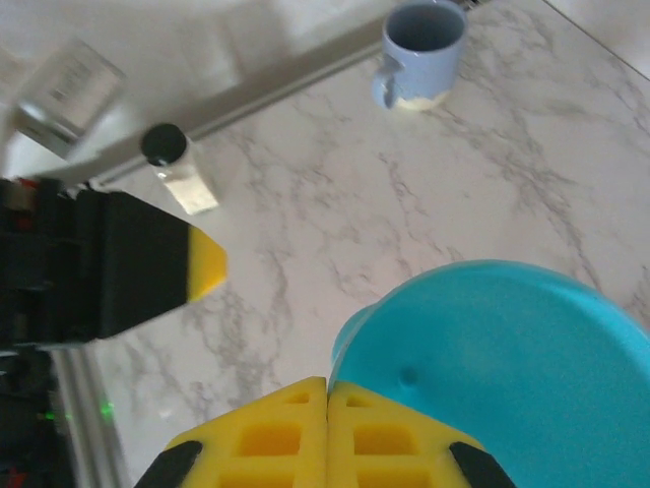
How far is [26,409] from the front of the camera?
0.360m

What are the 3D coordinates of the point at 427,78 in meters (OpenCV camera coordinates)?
(0.111, -0.183, 0.433)

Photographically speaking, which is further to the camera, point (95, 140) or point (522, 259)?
point (95, 140)

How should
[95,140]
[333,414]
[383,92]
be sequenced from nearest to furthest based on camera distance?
[333,414] → [383,92] → [95,140]

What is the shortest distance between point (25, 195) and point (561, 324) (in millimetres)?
183

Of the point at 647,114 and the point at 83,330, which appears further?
the point at 647,114

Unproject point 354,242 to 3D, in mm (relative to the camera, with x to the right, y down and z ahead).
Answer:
(32, -5, 429)

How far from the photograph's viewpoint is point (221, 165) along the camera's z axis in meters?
0.490

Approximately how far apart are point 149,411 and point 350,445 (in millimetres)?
378

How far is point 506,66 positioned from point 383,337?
1.690 feet

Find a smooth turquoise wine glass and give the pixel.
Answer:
(488, 356)

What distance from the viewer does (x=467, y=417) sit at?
12.5cm

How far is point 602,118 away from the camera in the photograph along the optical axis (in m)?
0.463

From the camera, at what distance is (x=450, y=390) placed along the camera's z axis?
12.6cm

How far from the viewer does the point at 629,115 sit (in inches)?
18.12

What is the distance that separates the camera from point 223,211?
1.516ft

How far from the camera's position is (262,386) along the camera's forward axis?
0.377 meters

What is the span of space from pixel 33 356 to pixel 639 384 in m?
0.483
